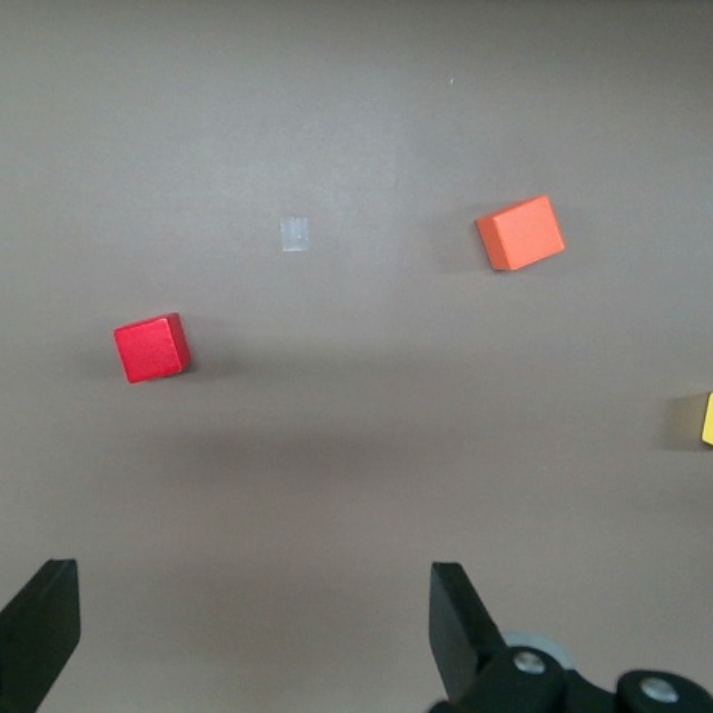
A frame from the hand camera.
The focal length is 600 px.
(1) If this photo were printed on thin paper and viewed through the back against a light, would the red block near (154, 351) appear to the left or right of the orange-red cube near (521, 234)?
Solution: Right.
(2) With image rows numbered from the top starting at zero, is the row number of the orange-red cube near (521, 234) smaller than that of the red block near (154, 351)?
Solution: Yes.
(3) If the aim is to nudge the orange-red cube near (521, 234) so it ends up nearer the red block near (154, 351), should the gripper contact the orange-red cube near (521, 234) on its right or left side from the camera's perspective?
Solution: Right.
